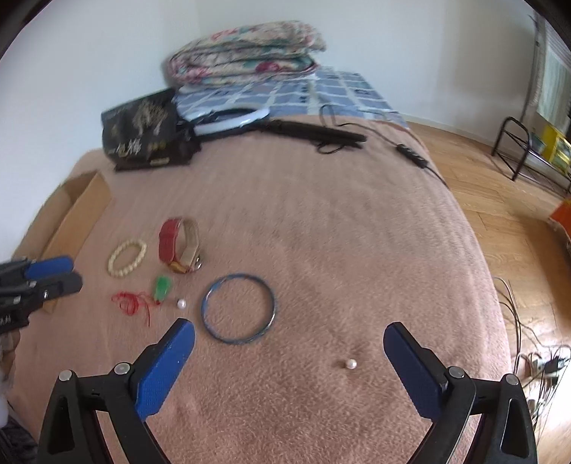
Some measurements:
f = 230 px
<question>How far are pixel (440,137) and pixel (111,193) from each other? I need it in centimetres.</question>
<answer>176.8</answer>
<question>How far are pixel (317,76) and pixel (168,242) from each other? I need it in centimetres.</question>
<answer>118.8</answer>
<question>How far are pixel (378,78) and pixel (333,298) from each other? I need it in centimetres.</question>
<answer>161.3</answer>
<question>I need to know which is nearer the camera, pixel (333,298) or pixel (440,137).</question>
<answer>pixel (333,298)</answer>
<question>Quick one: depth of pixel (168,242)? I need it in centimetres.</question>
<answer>19.9</answer>
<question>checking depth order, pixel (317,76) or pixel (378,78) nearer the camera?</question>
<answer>pixel (317,76)</answer>
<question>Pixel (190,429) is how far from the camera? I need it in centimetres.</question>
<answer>12.6</answer>
